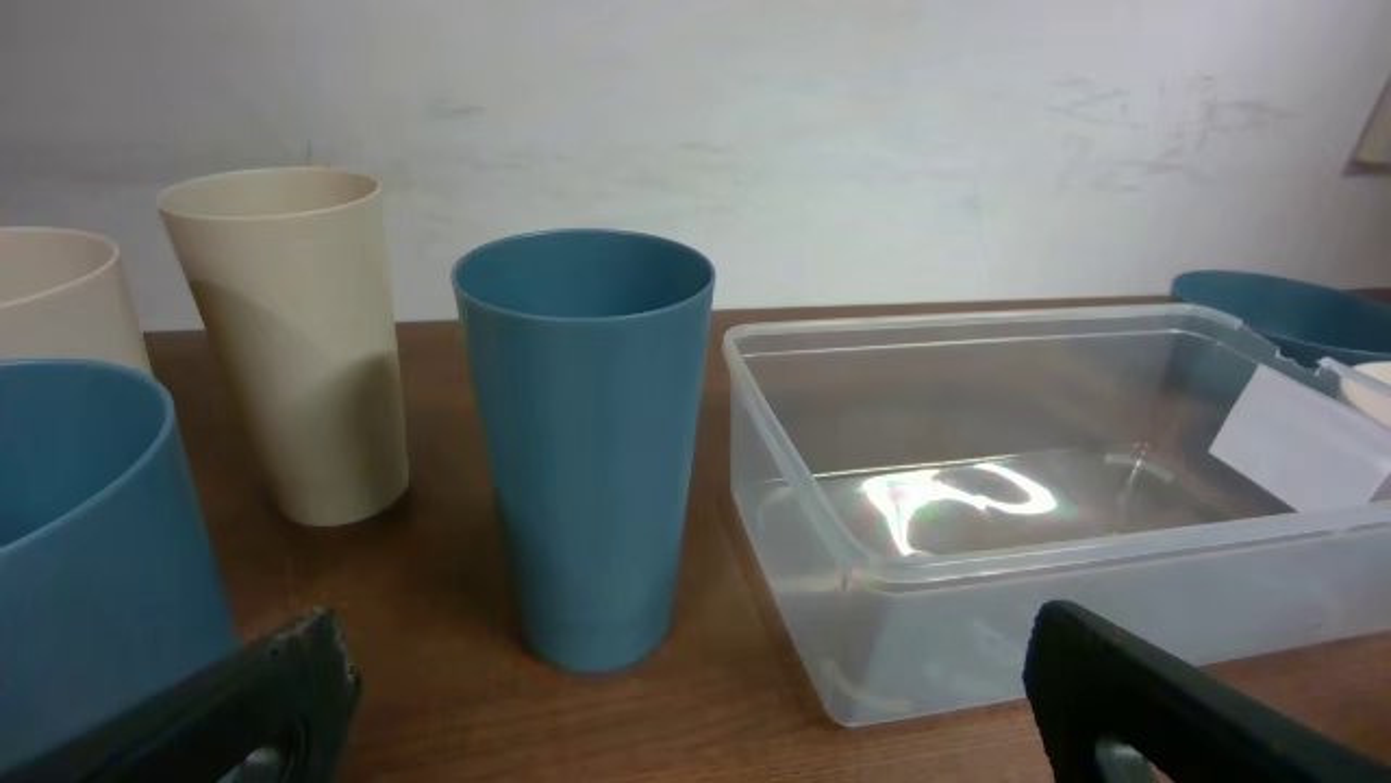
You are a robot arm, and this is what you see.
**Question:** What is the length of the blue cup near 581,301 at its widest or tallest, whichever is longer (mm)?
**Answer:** About 175mm, I think.

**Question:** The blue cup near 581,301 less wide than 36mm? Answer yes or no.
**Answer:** no

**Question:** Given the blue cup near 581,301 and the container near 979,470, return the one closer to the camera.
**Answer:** Looks like the blue cup.

